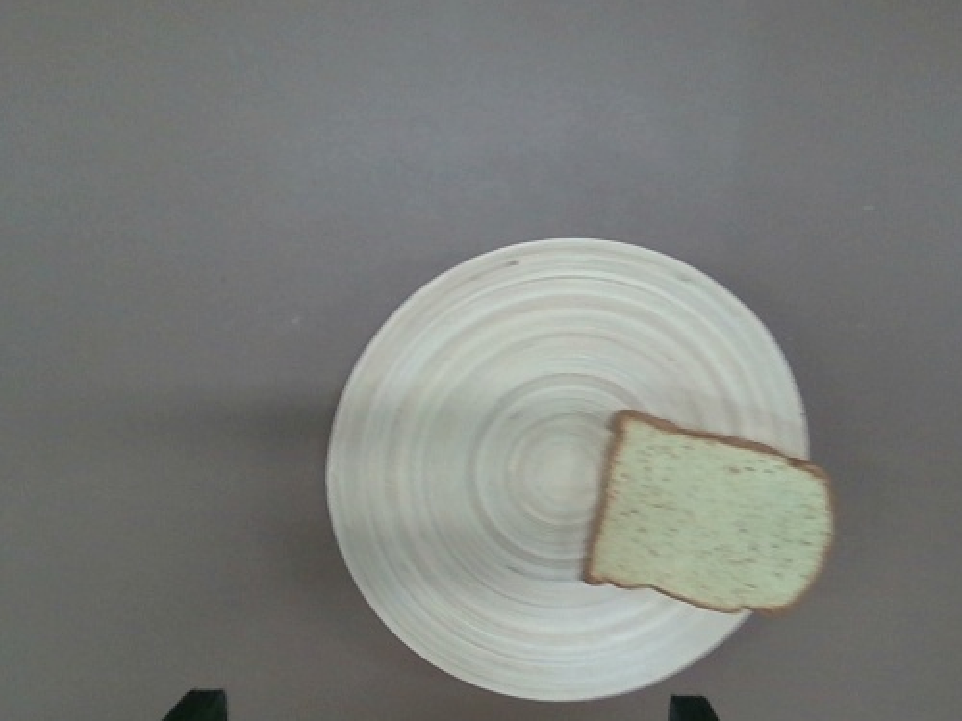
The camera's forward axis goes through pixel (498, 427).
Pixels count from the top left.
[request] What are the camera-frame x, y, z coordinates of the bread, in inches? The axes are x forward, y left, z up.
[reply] (18.4, -5.4, -2.4)
